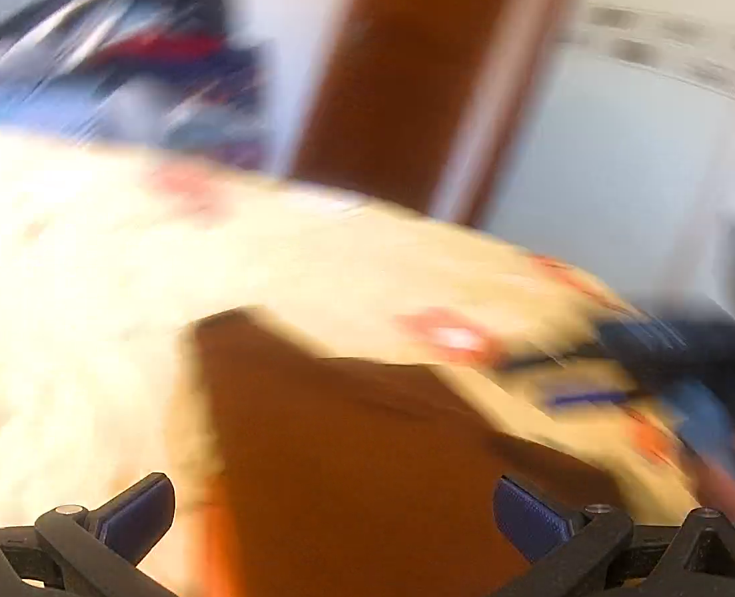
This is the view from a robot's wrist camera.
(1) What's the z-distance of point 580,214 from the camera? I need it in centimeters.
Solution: I'd estimate 131.1 cm.
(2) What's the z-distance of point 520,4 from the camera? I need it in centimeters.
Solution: I'd estimate 241.3 cm.
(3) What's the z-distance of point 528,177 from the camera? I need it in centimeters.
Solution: I'd estimate 152.5 cm.
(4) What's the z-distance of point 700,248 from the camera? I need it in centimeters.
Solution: I'd estimate 94.0 cm.
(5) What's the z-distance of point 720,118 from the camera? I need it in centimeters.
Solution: I'd estimate 89.8 cm.
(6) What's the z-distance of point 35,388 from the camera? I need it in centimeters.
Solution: I'd estimate 19.9 cm.
